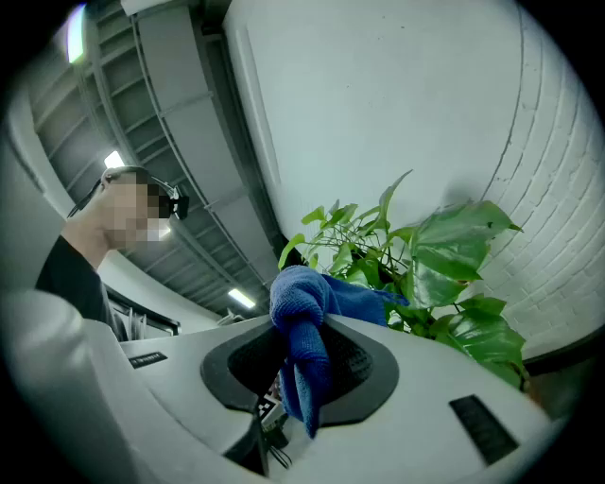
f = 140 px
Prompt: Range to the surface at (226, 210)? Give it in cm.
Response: About 202.6 cm from the camera.

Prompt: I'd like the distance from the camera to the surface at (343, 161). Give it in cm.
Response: It's roughly 81.2 cm from the lens.

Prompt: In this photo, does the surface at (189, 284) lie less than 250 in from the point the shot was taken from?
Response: yes

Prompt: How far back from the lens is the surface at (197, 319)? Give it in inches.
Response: It's 105.8 in away.

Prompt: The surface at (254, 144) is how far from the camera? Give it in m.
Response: That's 1.829 m.

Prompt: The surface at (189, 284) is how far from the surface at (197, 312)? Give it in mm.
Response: Best guess: 826 mm.

